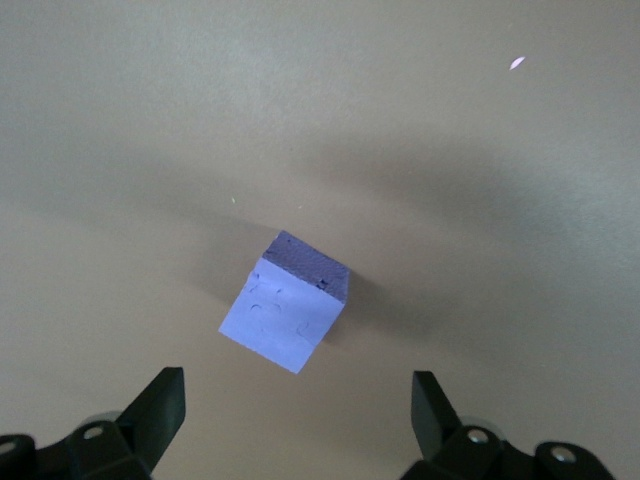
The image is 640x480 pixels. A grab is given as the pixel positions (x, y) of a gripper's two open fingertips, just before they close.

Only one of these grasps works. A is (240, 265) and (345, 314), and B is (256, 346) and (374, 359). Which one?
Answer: A

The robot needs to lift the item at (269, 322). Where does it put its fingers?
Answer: [[237, 268], [339, 325]]

